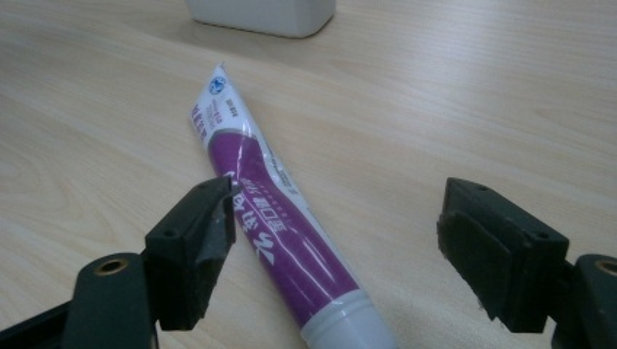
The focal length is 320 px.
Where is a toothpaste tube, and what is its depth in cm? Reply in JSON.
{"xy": [339, 322], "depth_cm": 10.9}
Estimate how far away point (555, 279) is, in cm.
6.7
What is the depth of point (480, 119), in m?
0.205
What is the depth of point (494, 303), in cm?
7.5
